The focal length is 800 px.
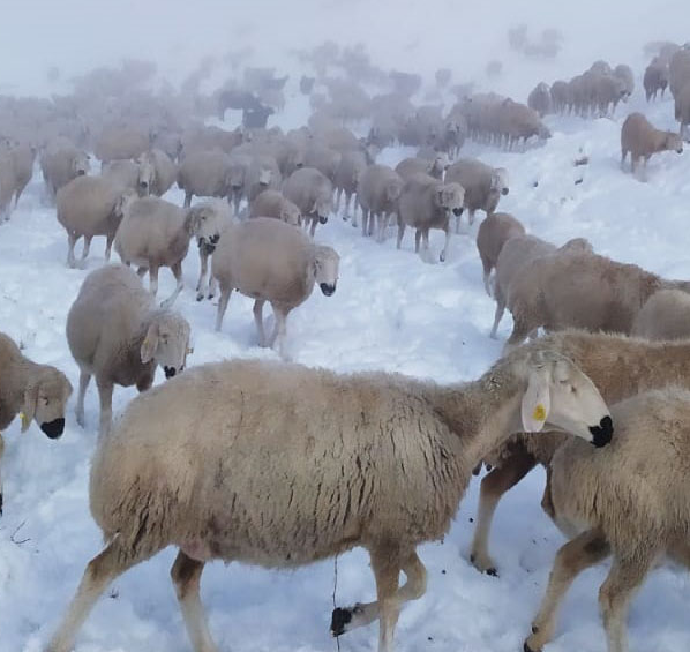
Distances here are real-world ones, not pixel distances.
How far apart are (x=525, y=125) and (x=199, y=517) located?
30.7 meters

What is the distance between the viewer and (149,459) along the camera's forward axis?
5.54 metres

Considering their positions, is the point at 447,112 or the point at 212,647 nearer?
the point at 212,647

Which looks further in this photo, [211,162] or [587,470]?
[211,162]

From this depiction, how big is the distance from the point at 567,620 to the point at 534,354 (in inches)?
82.3

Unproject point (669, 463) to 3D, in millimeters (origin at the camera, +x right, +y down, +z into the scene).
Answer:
(2246, 940, 5439)

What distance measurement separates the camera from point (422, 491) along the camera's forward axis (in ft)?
19.1

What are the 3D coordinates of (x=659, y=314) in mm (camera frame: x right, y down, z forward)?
(3982, -154, 9827)

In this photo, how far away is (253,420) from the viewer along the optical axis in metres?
5.74

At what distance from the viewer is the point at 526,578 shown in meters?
6.94

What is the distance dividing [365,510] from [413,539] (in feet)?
1.42

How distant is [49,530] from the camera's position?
24.8ft

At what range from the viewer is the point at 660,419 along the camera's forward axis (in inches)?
222

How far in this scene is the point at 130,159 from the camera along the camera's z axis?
24.9 m

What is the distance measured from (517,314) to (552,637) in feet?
22.4

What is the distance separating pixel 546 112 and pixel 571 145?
15.8 metres

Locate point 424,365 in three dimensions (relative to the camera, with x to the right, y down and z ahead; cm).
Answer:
(126, 59, 1255)

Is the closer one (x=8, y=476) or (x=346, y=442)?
(x=346, y=442)

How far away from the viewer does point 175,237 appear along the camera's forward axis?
16393mm

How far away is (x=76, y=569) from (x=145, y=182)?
1510 cm

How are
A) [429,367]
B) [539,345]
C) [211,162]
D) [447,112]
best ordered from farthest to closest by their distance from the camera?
[447,112] > [211,162] > [429,367] > [539,345]

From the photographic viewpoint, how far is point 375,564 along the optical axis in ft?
19.2

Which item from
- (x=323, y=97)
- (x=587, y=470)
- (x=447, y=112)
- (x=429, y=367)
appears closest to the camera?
(x=587, y=470)
